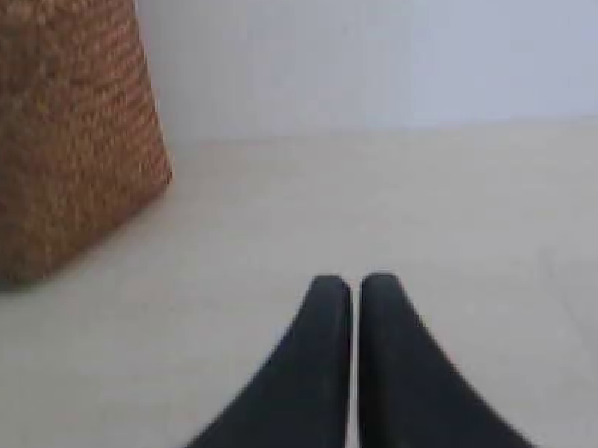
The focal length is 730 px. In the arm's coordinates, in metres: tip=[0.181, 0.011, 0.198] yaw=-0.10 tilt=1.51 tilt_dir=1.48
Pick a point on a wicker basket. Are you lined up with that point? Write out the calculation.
Wicker basket: pixel (15, 70)
Going straight down, the gripper lands: below the picture
Offset right in the picture ≈ -0.211 m
Offset up in the picture ≈ 0.326 m
Picture right, in the arm's axes = (cos(yaw), sin(yaw)) = (cos(-0.10), sin(-0.10)) = (0.995, -0.100)
Picture up, in the arm's axes = (-sin(yaw), cos(yaw)) = (0.100, 0.995)
Move = offset right × picture right + offset up × picture up = -0.211 × (0.995, -0.100) + 0.326 × (0.100, 0.995) = (-0.177, 0.345) m
New position = tip + move = (0.181, 0.011) + (-0.177, 0.345) = (0.004, 0.356) m
Length of the move = √((-0.177)² + 0.345²) = 0.388 m
Lined up (within 0.02 m)? 0.388 ≥ 0.02, so no
